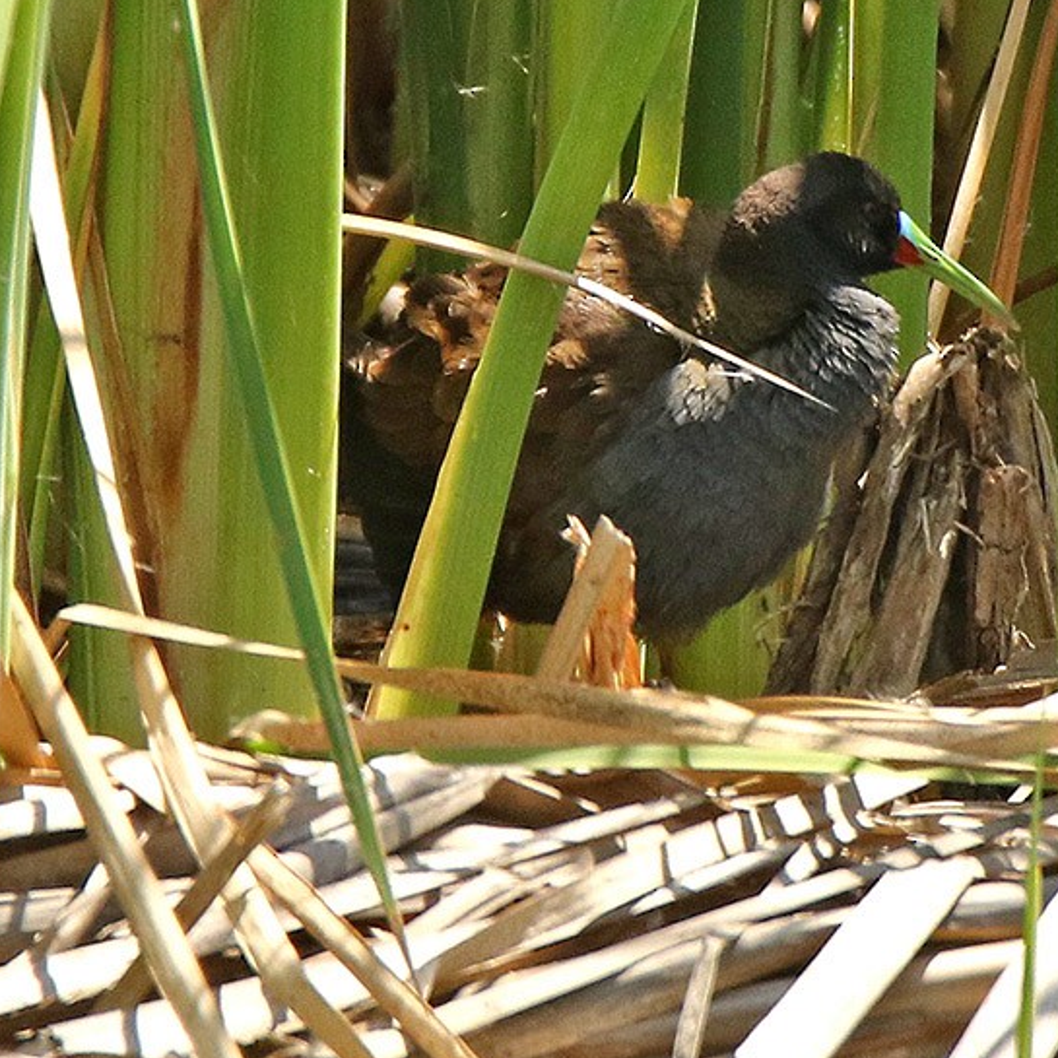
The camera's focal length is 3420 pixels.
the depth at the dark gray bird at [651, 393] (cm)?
127.1 cm

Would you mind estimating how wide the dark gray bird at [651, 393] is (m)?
0.151 m

